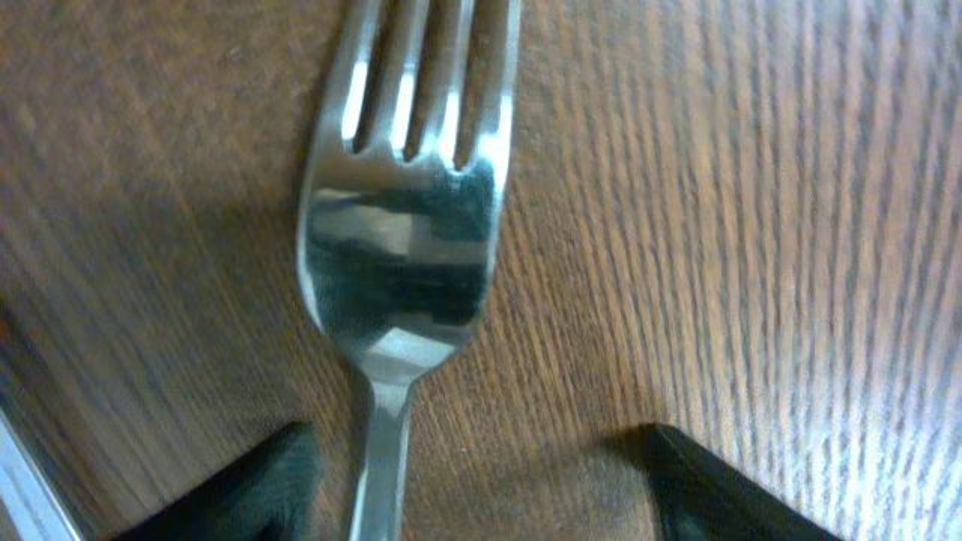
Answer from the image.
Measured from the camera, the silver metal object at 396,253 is 8 cm away.
